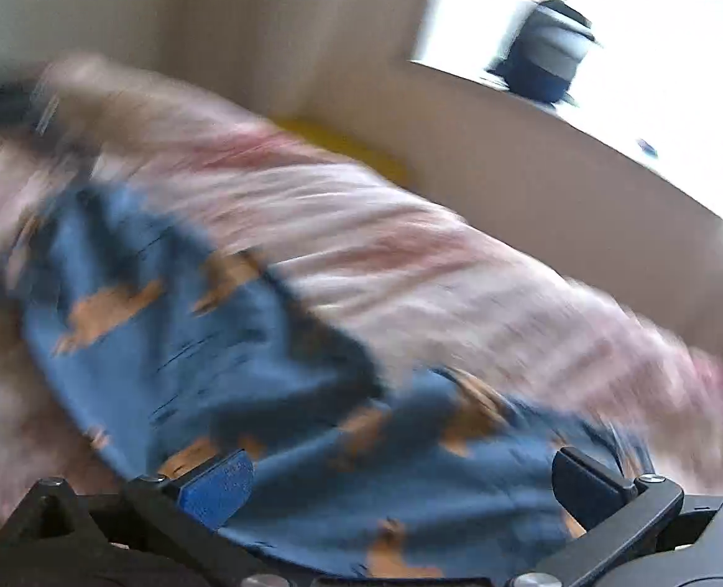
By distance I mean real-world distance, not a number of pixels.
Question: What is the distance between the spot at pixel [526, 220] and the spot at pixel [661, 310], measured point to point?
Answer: That's roughly 23.2 inches.

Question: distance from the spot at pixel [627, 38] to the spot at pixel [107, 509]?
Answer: Roughly 75.5 inches.

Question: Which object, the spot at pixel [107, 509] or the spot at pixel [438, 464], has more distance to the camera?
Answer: It's the spot at pixel [438, 464].

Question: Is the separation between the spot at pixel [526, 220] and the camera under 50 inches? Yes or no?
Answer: no

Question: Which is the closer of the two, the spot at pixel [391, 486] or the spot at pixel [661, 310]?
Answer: The spot at pixel [391, 486], by the look of it.

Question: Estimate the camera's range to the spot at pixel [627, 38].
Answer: The spot at pixel [627, 38] sits about 53.0 inches away.

